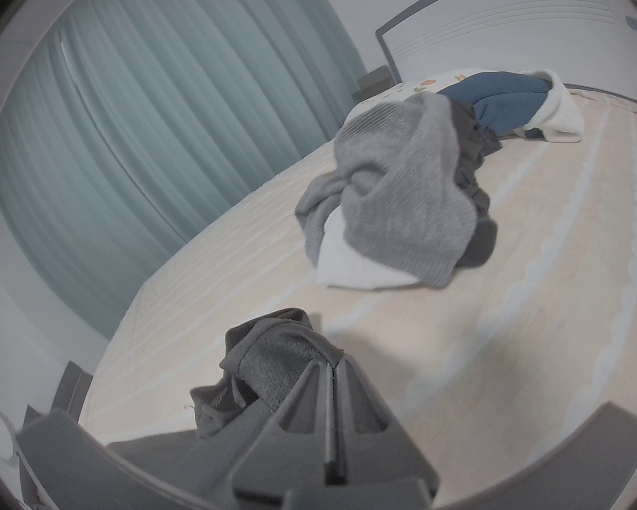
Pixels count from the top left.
Which is nearer to us in this shot, the spot at column 176, row 172 or the spot at column 481, row 391? -> The spot at column 481, row 391
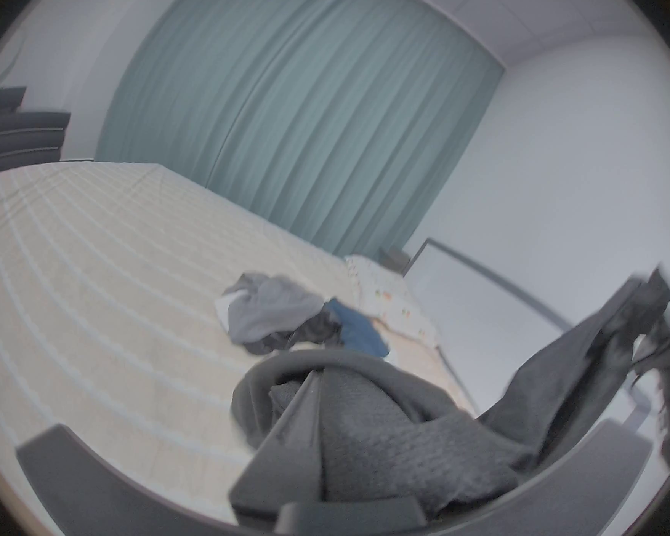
Which is nearer to us in this shot, the spot at column 451, row 338 or the spot at column 278, row 120? -> The spot at column 451, row 338
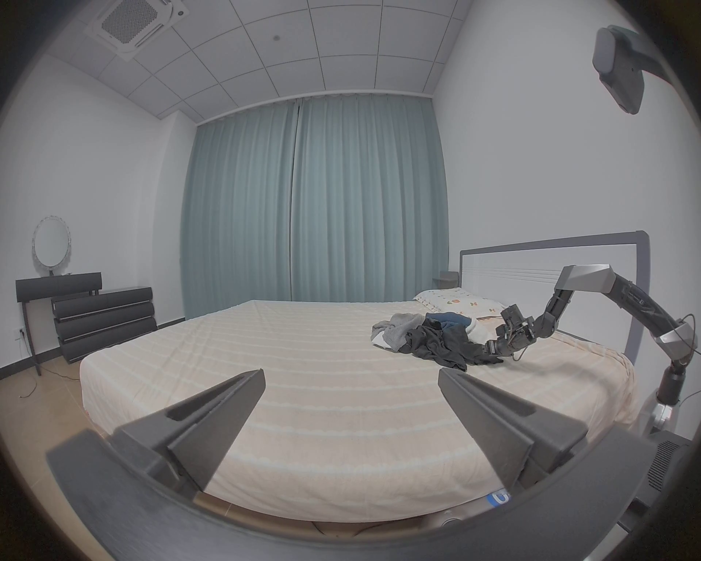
Which is nearer to us in this shot, the spot at column 236, row 157 or the spot at column 446, row 290? -> The spot at column 446, row 290
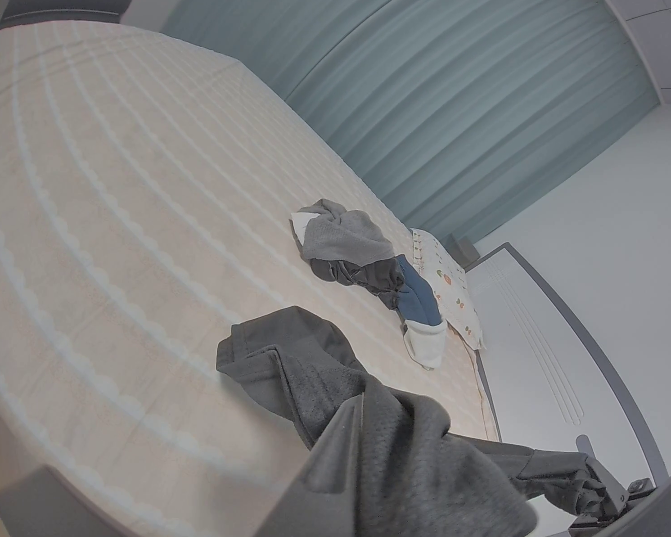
Which is nearer to us in this shot, the spot at column 260, row 170 or the spot at column 561, row 298? -> The spot at column 260, row 170
